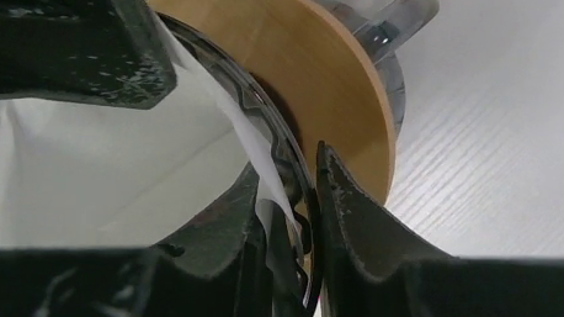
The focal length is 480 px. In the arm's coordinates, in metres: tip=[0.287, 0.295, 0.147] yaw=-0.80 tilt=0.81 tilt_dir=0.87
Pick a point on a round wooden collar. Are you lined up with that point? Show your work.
Round wooden collar: at (272, 30)
Going straight down, the gripper lands at: (328, 109)
Offset right in the image ≈ -0.010 m
Offset up in the image ≈ 0.039 m
Image right, in the arm's axes = (cos(yaw), sin(yaw)) = (cos(-0.80), sin(-0.80)) = (0.697, -0.717)
Image up, in the arm's axes = (-sin(yaw), cos(yaw)) = (0.717, 0.697)
Move = offset right × image right + offset up × image up = -0.010 × (0.697, -0.717) + 0.039 × (0.717, 0.697) = (0.021, 0.034) m
New position = tip + move = (0.287, 0.295) + (0.021, 0.034) = (0.308, 0.329) m
Distance to move = √(0.021² + 0.034²) = 0.040 m
Lined up (within 0.02 m)? 0.040 ≥ 0.02, so no
